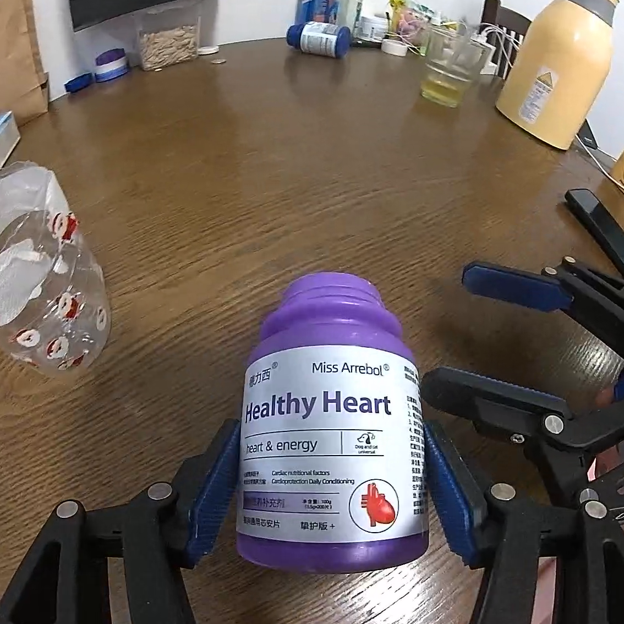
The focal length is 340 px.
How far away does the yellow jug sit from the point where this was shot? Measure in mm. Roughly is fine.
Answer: Roughly 303 mm from the viewpoint.
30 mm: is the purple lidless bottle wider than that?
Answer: Yes.
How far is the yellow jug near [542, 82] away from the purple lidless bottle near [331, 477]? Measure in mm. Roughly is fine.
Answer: They're about 542 mm apart.
